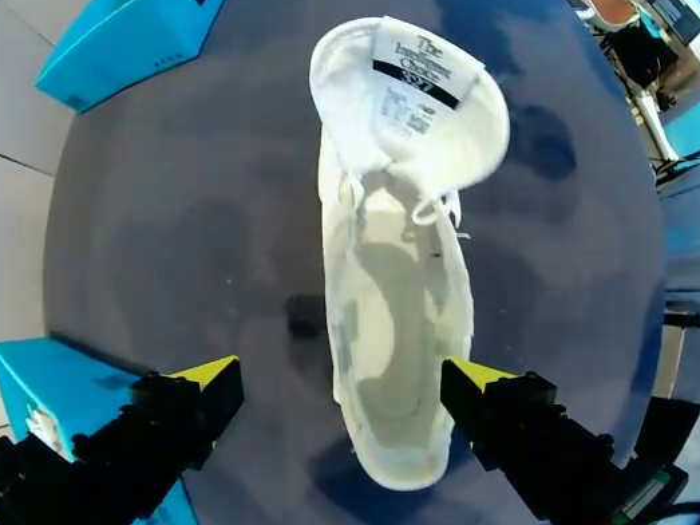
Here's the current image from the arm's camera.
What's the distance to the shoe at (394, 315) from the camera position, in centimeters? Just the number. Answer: 22.1
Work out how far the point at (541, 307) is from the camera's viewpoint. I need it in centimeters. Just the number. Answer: 21.6
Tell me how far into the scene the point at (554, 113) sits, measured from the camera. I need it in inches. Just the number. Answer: 8.9
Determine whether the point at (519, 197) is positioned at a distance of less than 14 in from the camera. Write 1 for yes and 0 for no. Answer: 1
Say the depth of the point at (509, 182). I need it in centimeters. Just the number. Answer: 22.7
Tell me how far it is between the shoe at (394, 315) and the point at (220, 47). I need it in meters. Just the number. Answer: 0.387
